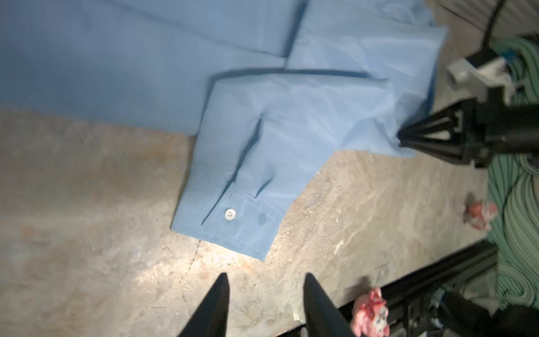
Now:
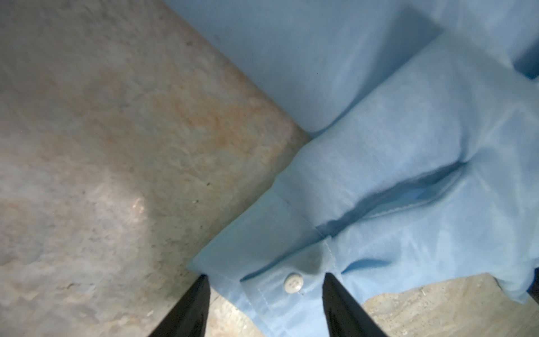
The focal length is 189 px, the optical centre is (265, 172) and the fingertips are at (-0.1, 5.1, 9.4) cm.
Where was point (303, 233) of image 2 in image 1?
[221, 187]
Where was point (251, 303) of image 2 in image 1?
[213, 234]
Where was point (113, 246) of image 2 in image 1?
[139, 227]
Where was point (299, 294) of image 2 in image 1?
[238, 218]
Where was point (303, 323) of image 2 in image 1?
[251, 235]
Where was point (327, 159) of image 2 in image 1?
[207, 148]
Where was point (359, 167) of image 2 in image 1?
[224, 143]
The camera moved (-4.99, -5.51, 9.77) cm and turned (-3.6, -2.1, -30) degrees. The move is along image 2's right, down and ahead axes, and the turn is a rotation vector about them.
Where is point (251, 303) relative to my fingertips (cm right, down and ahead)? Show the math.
Match in image 1: (213, 234)
Lens distortion: small
With the camera's turn undone = (213, 234) rotated by (3.6, 2.1, 30) degrees = (200, 190)
Shift in y = 190 - 303 = -113 px
Pixels from centre = 190 - 172 = 18 px
Depth = (focal length · move down - pixels from centre · move ahead) / shift = (189 · (-5.51) - 18 · 9.77) / (-113) = (-1041.39 - 175.86) / (-113) = -1217.25 / (-113) = 10.8 cm
Right of the camera ≈ -0.8 cm
Down from the camera ≈ 7.0 cm
Offset = (right, down, depth) - fingertips = (-0.8, 7.0, 10.8) - (-0.1, 5.1, 9.4) = (-0.7, 1.9, 1.4) cm
If I closed now, would that point be between the fingertips? no
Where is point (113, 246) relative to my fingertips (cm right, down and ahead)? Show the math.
Match in image 1: (139, 227)
Lens distortion: small
With the camera's turn undone = (139, 227) rotated by (3.6, 2.1, 30) degrees = (142, 148)
Shift in y = 148 - 246 = -98 px
Pixels from centre = 148 - 172 = -24 px
Depth = (focal length · move down - pixels from centre · move ahead) / shift = (189 · (-5.51) - (-24) · 9.77) / (-98) = (-1041.39 - (-234.48)) / (-98) = -806.91 / (-98) = 8.2 cm
Right of the camera ≈ -6.6 cm
Down from the camera ≈ 3.0 cm
Offset = (right, down, depth) - fingertips = (-6.6, 3.0, 8.2) - (-0.1, 5.1, 9.4) = (-6.5, -2.1, -1.2) cm
If I closed now, would that point be between the fingertips? no
